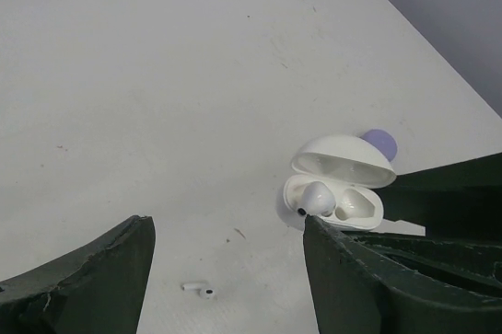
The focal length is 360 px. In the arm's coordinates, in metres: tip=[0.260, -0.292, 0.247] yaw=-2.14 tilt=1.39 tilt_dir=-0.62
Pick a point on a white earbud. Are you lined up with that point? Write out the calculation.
White earbud: pixel (319, 201)
Going straight down, the gripper lands at: (171, 311)
Error right in the image ~ 0.039 m
Error up in the image ~ 0.011 m
Image right, in the arm's axes = (cos(yaw), sin(yaw)) = (cos(-2.14), sin(-2.14)) = (-0.539, -0.842)
Image up, in the arm's axes = (-sin(yaw), cos(yaw)) = (0.842, -0.539)
Move = error right * image right + error up * image up = 0.039 * (-0.539, -0.842) + 0.011 * (0.842, -0.539) = (-0.012, -0.039) m
Target = tip + move = (0.260, -0.292) + (-0.012, -0.039) = (0.248, -0.331) m
Distance to move = sqrt((-0.012)**2 + (-0.039)**2) = 0.041 m
Lined up (within 0.02 m)? 0.041 >= 0.02, so no
